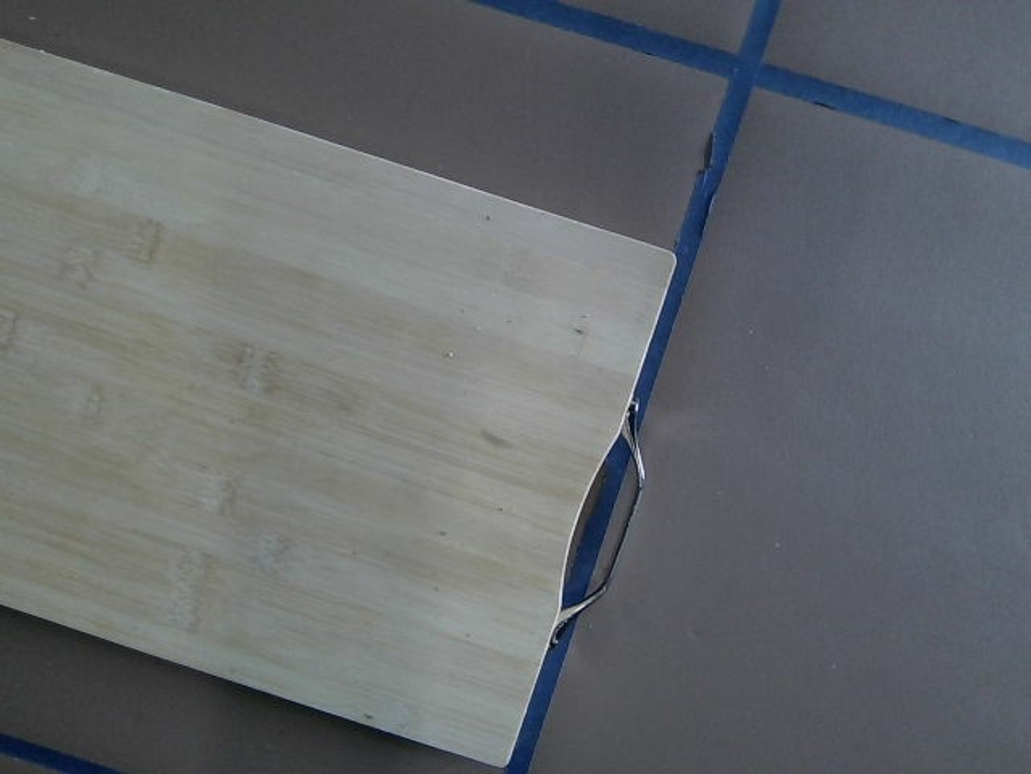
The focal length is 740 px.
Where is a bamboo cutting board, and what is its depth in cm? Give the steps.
Pixel: (316, 379)
Endpoints: (174, 660), (338, 147)
Span in the image = √((338 − 174)² + (660 − 147)²) = 539 px
Actual span ≈ 24.0 cm
Depth = focal length × actual span / span in the image = 740 × 24.0 / 539 = 32.9 cm
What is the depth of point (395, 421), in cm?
32.5
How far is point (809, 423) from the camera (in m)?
0.33
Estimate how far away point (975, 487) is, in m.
0.33
